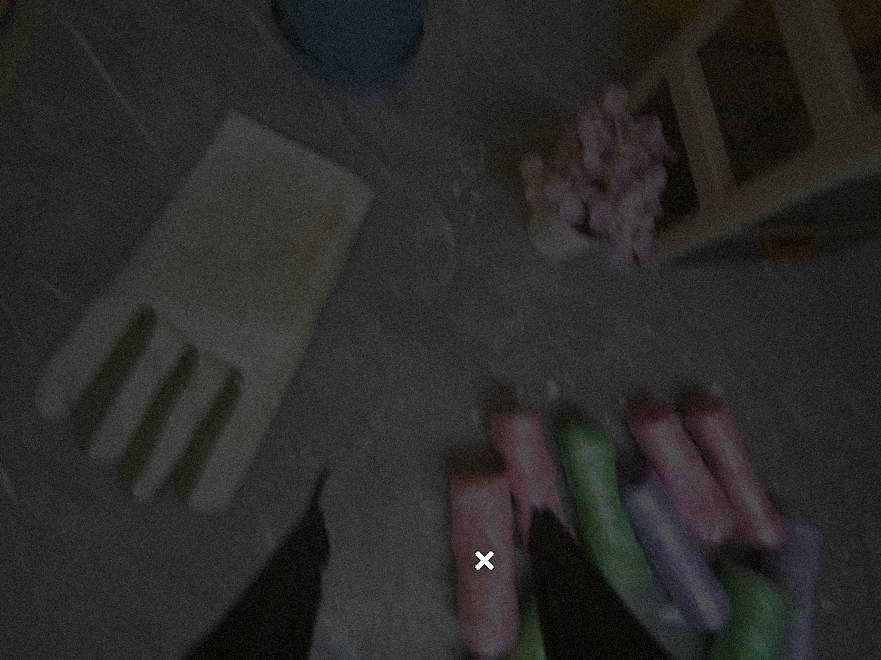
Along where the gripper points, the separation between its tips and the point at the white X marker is 3.5 inches.
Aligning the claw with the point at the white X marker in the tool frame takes 1.6 inches to the right and 6.1 inches down.
